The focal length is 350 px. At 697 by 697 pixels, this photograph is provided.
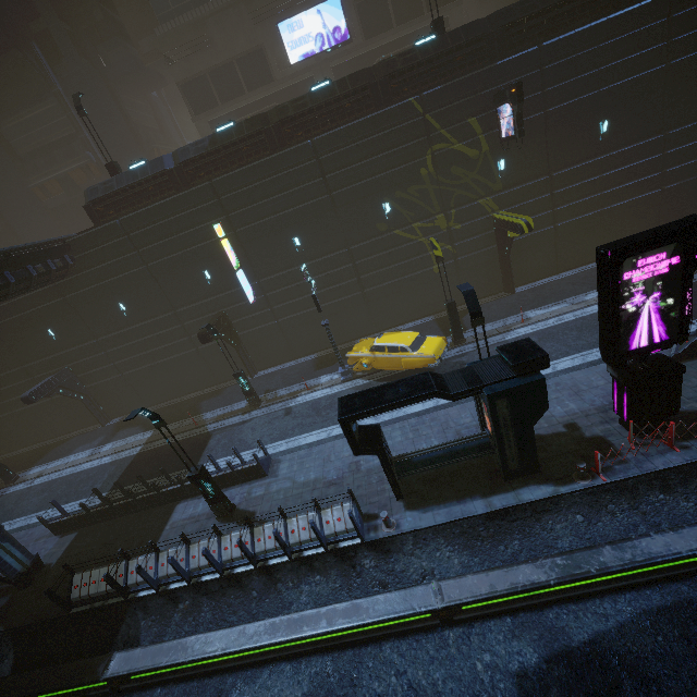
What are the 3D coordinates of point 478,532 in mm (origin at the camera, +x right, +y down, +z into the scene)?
(3796, 5352, 10164)

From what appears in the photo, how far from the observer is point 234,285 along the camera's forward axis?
22141 mm

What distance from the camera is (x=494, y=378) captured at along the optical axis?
31.7 ft

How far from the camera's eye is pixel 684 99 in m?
18.2

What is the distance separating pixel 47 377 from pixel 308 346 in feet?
61.1

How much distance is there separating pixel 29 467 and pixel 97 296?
12.9 meters

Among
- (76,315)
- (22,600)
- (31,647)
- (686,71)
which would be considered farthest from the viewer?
(76,315)

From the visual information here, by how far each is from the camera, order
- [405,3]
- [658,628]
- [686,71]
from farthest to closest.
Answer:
1. [405,3]
2. [686,71]
3. [658,628]

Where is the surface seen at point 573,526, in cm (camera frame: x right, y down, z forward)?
(626, 495, 970)

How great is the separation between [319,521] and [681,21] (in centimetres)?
2758

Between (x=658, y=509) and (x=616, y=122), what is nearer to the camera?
(x=658, y=509)

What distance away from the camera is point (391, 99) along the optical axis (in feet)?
59.9

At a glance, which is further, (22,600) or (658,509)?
(22,600)

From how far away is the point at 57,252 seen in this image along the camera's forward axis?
19.7 m

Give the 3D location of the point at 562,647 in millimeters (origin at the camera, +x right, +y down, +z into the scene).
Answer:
(4874, 6809, 7938)

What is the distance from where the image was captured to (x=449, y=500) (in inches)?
428

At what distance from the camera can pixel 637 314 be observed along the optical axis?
906cm

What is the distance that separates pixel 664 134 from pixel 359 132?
1646 cm

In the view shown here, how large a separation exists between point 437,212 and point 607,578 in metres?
18.3

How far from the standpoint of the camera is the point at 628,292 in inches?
346

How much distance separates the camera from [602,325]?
9.41m

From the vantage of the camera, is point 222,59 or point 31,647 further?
point 222,59

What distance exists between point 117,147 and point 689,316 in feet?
135
